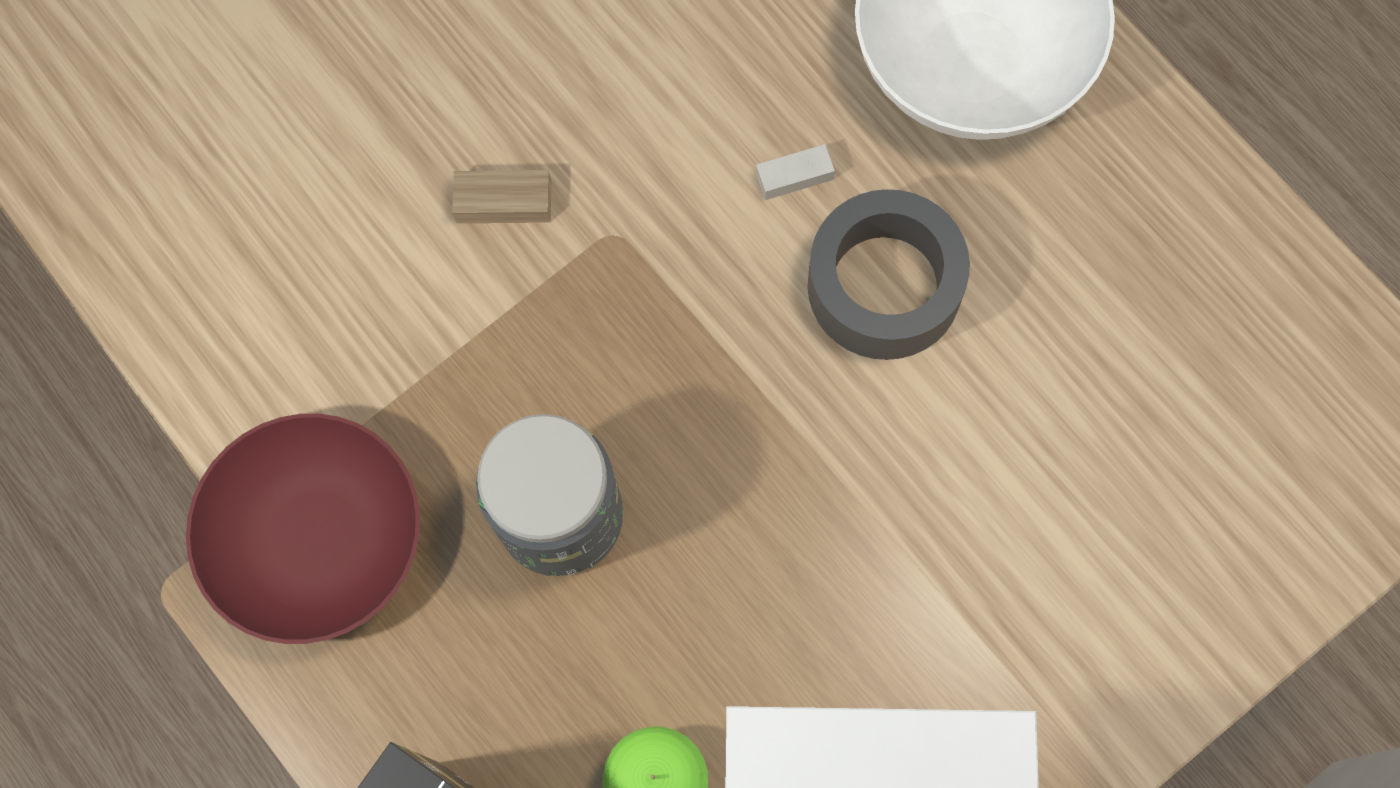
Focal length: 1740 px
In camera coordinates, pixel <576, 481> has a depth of 1.11 m.
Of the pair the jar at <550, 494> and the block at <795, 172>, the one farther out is the block.
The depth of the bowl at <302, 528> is 1.23 m.
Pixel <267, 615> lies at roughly 1.19 m from the camera.
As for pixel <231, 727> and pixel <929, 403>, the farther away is pixel <231, 727>.
